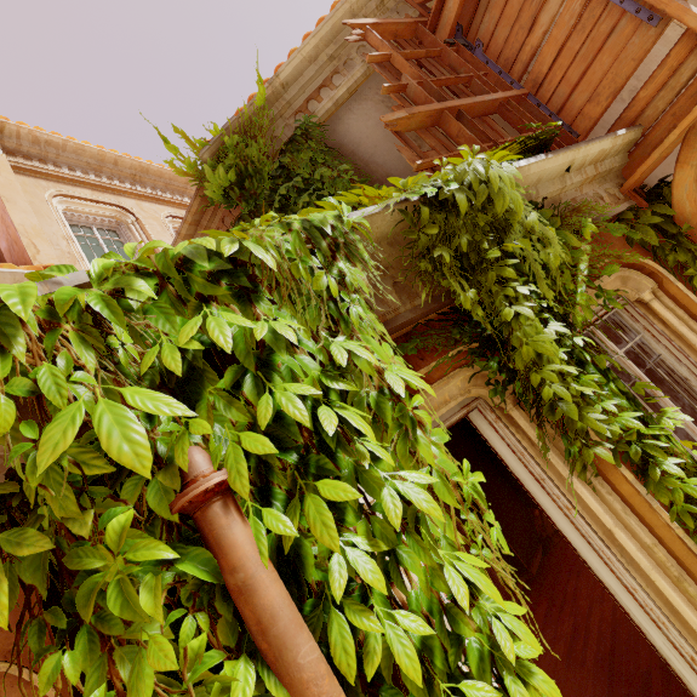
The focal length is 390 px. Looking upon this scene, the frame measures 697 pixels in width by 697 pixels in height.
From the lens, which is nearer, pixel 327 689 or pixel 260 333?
pixel 327 689

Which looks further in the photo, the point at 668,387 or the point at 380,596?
the point at 668,387

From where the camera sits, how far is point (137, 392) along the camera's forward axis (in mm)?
1406

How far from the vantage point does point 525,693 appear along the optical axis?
1405mm

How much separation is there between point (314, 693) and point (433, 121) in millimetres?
4479

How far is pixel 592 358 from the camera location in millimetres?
2784

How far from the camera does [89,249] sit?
26.2ft

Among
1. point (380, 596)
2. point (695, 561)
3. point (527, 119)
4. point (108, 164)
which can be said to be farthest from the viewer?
point (108, 164)

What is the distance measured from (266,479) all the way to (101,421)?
23.7 inches

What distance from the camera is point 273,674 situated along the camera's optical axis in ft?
3.82

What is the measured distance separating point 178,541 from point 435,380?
5.74 ft

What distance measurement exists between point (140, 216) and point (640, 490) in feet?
32.8

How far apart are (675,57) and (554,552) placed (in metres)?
8.31

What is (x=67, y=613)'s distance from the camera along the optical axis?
1.32 meters

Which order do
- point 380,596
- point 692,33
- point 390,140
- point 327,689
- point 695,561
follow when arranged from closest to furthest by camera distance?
1. point 327,689
2. point 380,596
3. point 695,561
4. point 692,33
5. point 390,140

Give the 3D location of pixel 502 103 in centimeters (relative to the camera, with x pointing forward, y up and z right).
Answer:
(435, 270, 171)

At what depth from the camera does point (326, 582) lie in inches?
56.1

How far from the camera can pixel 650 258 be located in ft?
12.6

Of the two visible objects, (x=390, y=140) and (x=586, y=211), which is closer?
(x=586, y=211)

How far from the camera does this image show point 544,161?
3136 millimetres

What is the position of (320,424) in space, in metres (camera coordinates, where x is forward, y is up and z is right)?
(1.67, -0.33, -0.12)

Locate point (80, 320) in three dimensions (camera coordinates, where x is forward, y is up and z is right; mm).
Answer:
(1478, 101, -995)

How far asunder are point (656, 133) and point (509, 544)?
7.38m
